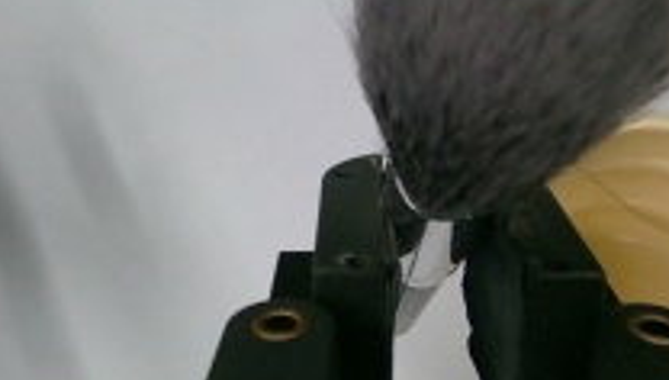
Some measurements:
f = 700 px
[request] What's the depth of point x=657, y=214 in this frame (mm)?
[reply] ~261 millimeters.
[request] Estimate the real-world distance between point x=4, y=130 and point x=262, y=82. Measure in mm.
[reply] ~148 millimeters.
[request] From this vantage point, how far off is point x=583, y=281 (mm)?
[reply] ~74 millimeters.
